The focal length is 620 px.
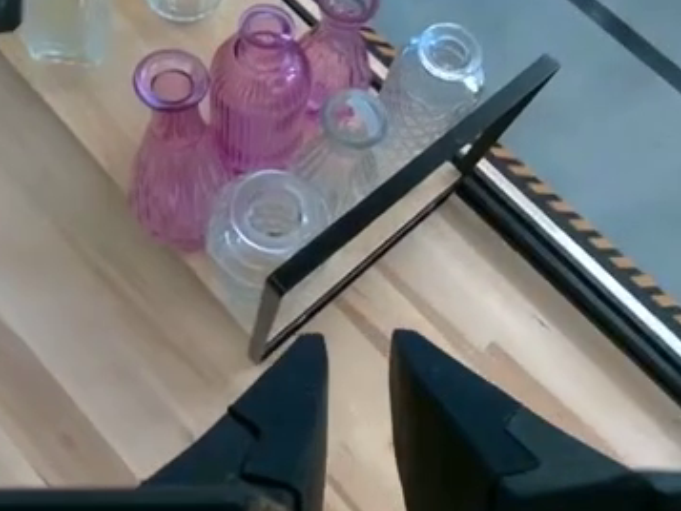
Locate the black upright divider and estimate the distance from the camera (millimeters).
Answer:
(412, 178), 300 millimeters

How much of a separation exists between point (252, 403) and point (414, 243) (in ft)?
1.374

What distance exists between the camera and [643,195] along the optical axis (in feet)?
5.313

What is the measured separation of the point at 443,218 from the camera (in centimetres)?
50.1

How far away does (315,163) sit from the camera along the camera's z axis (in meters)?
0.356

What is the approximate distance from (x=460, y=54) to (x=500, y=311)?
217mm

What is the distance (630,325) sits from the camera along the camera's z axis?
48.5cm

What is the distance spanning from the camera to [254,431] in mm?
68

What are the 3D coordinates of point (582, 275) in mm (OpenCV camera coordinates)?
(185, 15, 488)

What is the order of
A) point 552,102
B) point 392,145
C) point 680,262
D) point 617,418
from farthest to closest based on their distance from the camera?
point 552,102 → point 680,262 → point 617,418 → point 392,145

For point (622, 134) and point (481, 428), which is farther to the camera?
point (622, 134)

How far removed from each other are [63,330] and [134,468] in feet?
0.346

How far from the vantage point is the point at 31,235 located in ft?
1.421

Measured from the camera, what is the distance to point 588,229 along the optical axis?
155.4 cm

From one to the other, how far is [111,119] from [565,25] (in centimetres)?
166.9

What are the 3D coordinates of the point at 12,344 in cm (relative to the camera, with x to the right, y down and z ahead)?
(-22.3, 6.0, 40.5)

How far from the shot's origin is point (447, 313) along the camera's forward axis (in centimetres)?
47.2

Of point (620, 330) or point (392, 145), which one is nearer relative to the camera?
point (392, 145)
